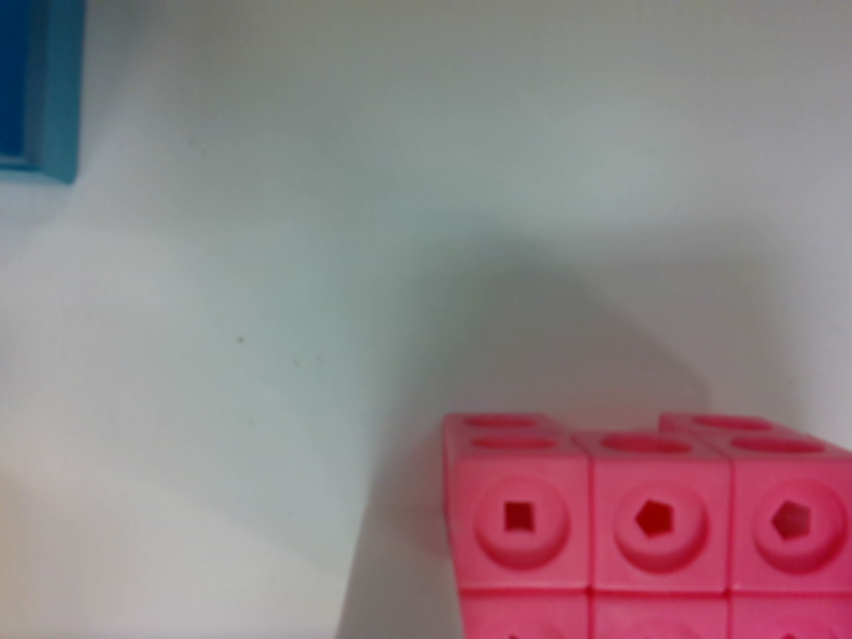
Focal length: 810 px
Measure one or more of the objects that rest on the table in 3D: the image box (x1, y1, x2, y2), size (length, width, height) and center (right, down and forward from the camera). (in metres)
1. pink linking cube block: [445, 415, 588, 591]; [0.020, 0.020, 0.039]; [0.011, 0.027, 0.134] m

